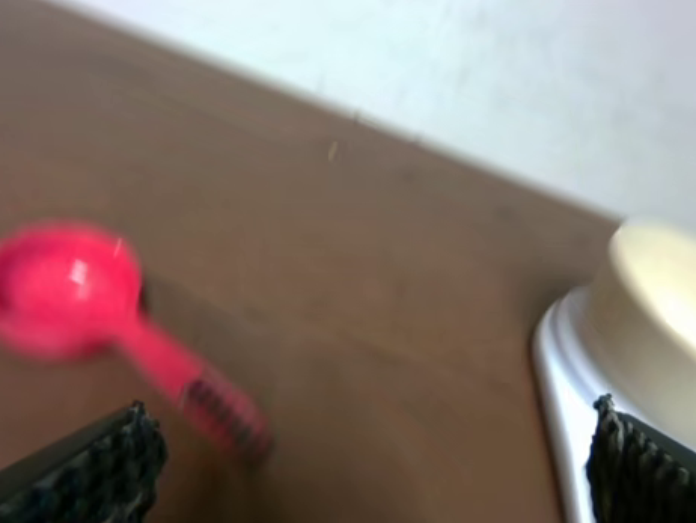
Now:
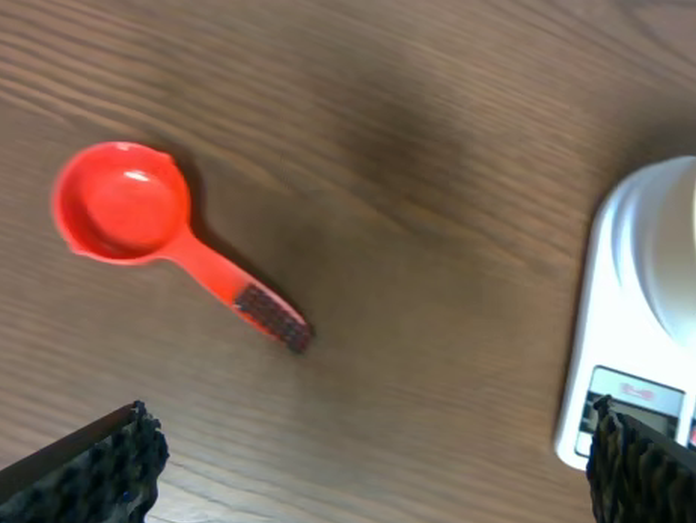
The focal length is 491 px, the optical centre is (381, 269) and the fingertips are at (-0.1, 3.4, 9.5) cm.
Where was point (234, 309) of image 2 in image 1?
[181, 404]
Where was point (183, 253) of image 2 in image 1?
[126, 333]
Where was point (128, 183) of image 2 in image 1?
[71, 269]
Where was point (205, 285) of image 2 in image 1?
[151, 368]
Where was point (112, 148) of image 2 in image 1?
[60, 232]
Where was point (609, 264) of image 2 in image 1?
[565, 370]
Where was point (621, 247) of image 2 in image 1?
[570, 351]
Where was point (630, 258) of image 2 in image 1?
[584, 357]
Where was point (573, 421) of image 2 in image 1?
[584, 520]
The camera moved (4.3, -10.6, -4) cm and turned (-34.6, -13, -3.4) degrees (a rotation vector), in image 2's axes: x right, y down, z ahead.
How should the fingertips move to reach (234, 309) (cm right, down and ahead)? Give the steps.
Match in image 1: (181, 404)
Lens distortion: small
Corrected for the turn = (181, 404) rotated by (34.6, 13, 3.4) degrees = (303, 89)
Shift in y = 89 - 309 = -220 px
Pixels from centre = 89 - 269 = -180 px
Depth = (focal length × move down - pixels from centre × move ahead) / shift = (491 × (-10.6) - (-180) × (-4)) / (-220) = (-5204.6 - 720) / (-220) = -5924.6 / (-220) = 26.9 cm
Right of the camera = (x - centre x) × depth / focal length = (234 - 381) × 26.9 / 491 = -8.1 cm
Down from the camera = (y - centre y) × depth / focal length = (309 - 269) × 26.9 / 491 = 2.2 cm
Offset = (right, down, depth) - fingertips = (-8.1, 2.2, 26.9) - (-0.1, 3.4, 9.5) = (-8.0, -1.2, 17.4) cm
If I closed now, would that point be between the fingertips? no
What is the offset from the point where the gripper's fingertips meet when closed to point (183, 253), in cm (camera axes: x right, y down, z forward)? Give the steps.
Match in image 1: (126, 333)
Lens distortion: small
Corrected for the turn = (126, 333) rotated by (34.6, 13, 3.4) degrees = (242, 11)
Shift in y = 11 - 253 = -242 px
Pixels from centre = 11 - 269 = -258 px
Depth = (focal length × move down - pixels from centre × move ahead) / shift = (491 × (-10.6) - (-258) × (-4)) / (-242) = (-5204.6 - 1032) / (-242) = -6236.6 / (-242) = 25.8 cm
Right of the camera = (x - centre x) × depth / focal length = (183 - 381) × 25.8 / 491 = -10.4 cm
Down from the camera = (y - centre y) × depth / focal length = (253 - 269) × 25.8 / 491 = -0.8 cm
Offset = (right, down, depth) - fingertips = (-10.4, -0.8, 25.8) - (-0.1, 3.4, 9.5) = (-10.3, -4.2, 16.3) cm
If I closed now, would that point be between the fingertips? no
